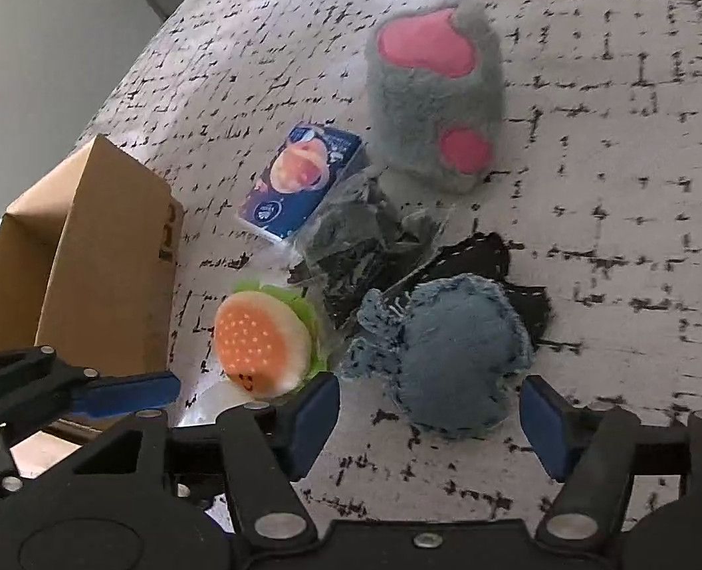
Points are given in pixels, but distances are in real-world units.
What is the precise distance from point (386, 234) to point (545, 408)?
125mm

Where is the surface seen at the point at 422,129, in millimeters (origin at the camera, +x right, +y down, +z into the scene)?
(30, -69, 210)

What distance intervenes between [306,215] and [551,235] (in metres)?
0.125

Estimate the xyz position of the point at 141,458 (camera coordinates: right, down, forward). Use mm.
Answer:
(-36, 29, 75)

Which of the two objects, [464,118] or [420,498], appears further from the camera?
[464,118]

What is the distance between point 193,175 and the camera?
38.4 centimetres

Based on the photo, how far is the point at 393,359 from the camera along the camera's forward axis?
0.186 metres

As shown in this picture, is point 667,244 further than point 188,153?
No

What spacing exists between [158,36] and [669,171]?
0.664 metres

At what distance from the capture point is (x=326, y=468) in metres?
0.208

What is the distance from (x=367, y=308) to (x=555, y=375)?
0.260 ft

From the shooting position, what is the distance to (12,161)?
1.204 m

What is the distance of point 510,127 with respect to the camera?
24.4cm

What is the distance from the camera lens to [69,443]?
22.3 cm

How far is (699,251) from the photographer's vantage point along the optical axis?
0.171 meters

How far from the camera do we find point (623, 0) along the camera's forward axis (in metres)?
0.247

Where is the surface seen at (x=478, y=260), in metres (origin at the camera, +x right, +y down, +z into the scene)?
(0.053, -0.010, 0.201)

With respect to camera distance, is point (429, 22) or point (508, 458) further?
point (429, 22)

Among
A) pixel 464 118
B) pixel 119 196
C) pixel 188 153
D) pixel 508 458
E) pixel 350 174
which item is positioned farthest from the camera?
pixel 188 153

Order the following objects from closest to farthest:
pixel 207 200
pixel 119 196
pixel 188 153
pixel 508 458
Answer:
pixel 508 458 → pixel 119 196 → pixel 207 200 → pixel 188 153

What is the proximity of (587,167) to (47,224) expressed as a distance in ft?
1.328

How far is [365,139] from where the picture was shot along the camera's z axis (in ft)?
0.962

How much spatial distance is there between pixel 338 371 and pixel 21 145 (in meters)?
1.485
